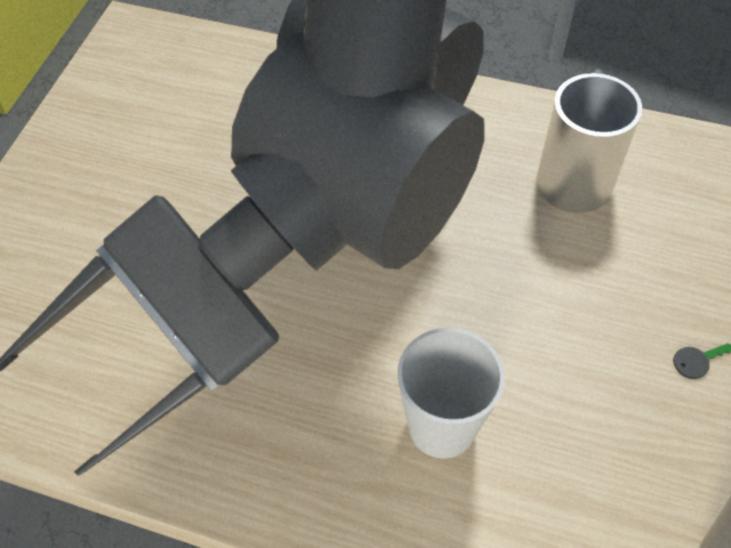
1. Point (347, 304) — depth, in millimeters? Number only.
723
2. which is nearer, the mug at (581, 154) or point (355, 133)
point (355, 133)
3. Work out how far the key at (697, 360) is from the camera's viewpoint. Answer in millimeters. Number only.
689
